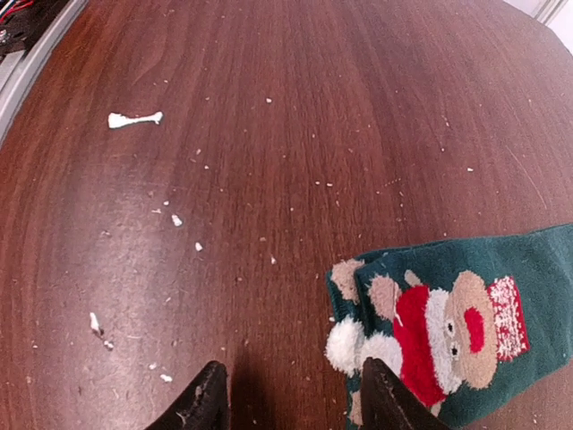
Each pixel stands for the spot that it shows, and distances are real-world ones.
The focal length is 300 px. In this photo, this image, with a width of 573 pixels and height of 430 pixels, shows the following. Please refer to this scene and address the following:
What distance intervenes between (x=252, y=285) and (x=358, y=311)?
0.043 meters

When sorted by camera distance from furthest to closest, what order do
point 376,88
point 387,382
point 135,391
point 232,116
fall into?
point 376,88
point 232,116
point 135,391
point 387,382

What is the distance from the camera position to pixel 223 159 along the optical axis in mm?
140

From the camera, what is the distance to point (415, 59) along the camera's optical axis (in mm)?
197

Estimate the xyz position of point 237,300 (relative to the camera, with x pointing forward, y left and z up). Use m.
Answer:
(0.117, 0.021, -0.035)

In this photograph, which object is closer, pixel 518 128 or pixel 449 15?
pixel 518 128

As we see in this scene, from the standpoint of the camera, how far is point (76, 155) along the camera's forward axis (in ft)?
0.426

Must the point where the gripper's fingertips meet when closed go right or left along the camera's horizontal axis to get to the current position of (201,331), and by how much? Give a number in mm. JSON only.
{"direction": "left", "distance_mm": 37}

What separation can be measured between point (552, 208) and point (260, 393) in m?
0.227

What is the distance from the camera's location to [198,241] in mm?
124

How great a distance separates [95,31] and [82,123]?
96 millimetres

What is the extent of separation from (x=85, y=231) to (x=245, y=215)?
75 millimetres

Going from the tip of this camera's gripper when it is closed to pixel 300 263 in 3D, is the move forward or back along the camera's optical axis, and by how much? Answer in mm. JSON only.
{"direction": "forward", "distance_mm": 35}

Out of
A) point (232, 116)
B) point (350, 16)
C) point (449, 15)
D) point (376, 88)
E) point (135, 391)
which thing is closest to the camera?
point (135, 391)

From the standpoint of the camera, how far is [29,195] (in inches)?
4.62

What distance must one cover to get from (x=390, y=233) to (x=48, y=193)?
0.171 meters

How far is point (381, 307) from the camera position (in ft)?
0.344

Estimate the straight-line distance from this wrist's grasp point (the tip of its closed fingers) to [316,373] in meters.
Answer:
0.022

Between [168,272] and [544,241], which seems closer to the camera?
[168,272]

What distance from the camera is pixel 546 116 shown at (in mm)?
213

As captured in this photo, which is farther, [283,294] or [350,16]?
[350,16]

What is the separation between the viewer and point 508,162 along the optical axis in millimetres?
173

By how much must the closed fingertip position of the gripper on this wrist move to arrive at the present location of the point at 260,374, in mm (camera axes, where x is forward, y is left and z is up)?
(15, 13, -8)

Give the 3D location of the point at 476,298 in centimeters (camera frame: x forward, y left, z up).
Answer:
(12.0, -8.7, -4.0)

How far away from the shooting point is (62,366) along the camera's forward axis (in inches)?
3.65

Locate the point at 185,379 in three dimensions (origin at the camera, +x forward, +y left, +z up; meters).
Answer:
(0.102, 0.041, -0.065)

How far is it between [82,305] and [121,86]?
123 millimetres
